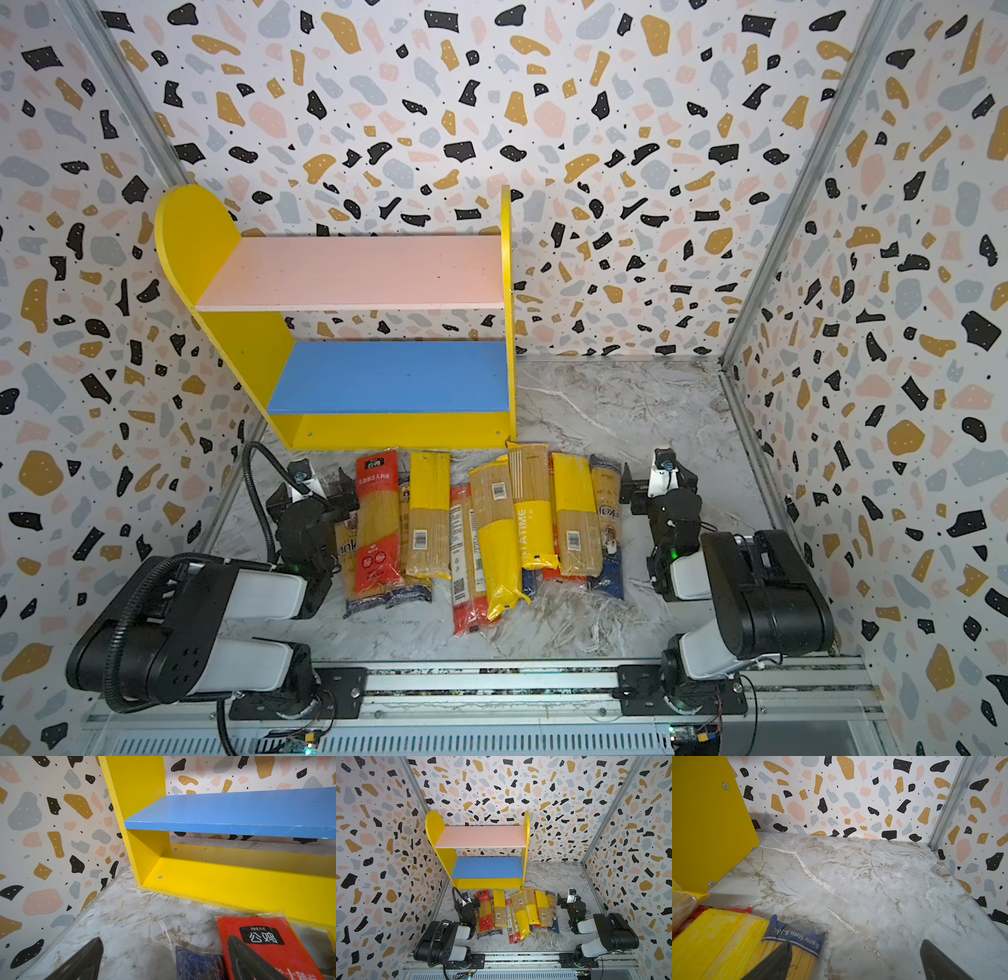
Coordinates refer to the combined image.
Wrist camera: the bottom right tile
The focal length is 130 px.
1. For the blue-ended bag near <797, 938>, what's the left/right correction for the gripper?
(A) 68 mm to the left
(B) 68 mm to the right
(A) 68 mm to the left
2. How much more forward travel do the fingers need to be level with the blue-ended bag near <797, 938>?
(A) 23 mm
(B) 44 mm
(B) 44 mm
